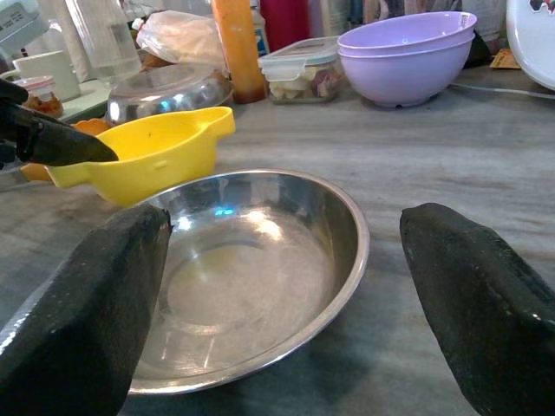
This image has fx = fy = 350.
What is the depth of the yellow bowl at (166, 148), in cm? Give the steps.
Physical size ≈ 13.3 cm
Endpoints: (66, 188), (233, 123)
Size in the image = √((233 − 66)² + (188 − 123)²) = 179 px
Distance from the camera = focal length × physical size / size in the image = 350 × 13.3 / 179 = 26.0 cm
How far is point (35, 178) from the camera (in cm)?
38.3
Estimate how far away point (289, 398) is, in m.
0.14
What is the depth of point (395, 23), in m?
0.43
